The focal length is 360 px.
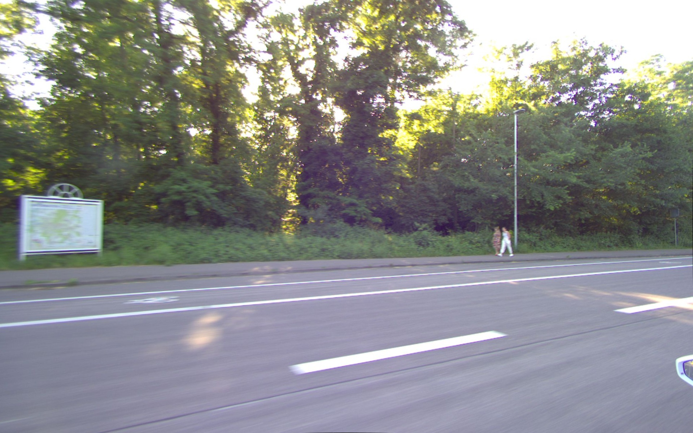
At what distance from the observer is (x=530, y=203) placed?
25861 mm

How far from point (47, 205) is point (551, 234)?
28.3 m

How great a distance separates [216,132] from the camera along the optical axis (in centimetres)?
2255

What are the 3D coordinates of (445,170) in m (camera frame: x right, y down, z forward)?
(6.38, -3.09, 23.47)

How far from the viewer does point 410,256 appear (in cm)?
1757

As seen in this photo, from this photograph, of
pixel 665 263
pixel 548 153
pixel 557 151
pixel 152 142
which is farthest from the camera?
pixel 557 151

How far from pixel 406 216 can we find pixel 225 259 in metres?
12.1

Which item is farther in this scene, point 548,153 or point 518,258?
point 548,153

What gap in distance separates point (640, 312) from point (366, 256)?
466 inches

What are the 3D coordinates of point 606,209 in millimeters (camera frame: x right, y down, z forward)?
(18340, -636, 25347)

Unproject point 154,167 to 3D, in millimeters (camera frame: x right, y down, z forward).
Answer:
(-10342, -2635, 18906)

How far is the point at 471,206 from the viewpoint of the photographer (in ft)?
87.7

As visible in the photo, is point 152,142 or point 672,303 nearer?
point 672,303

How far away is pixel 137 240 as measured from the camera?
15.3 metres

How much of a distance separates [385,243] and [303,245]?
13.7 ft

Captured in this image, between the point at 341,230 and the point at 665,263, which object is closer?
the point at 665,263

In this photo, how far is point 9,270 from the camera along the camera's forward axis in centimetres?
1156

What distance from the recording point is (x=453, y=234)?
954 inches

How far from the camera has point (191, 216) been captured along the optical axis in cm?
1820

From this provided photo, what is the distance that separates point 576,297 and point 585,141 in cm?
2357

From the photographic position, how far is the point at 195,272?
39.0 feet

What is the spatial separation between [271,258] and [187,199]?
7.89 m

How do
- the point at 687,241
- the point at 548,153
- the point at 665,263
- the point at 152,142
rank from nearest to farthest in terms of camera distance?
1. the point at 665,263
2. the point at 152,142
3. the point at 548,153
4. the point at 687,241
